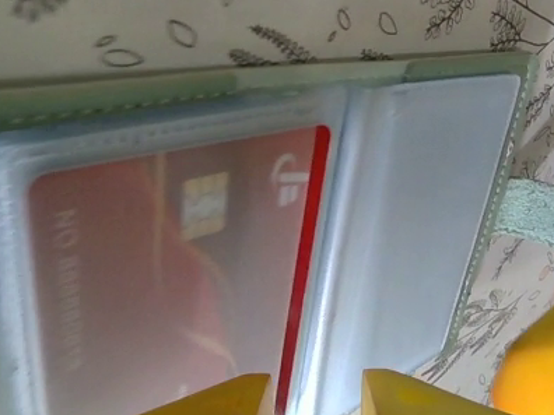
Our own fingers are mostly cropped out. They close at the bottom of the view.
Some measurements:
**Question:** To get my fingers lined up with the red credit card located at column 171, row 255, which way and how far do I move sideways, in millimetres?
**Answer:** left 24

**Question:** what's the forward distance to the red credit card located at column 171, row 255 from the fingertips along the approach axis
I need it in millimetres. Number only.
**Answer:** 5

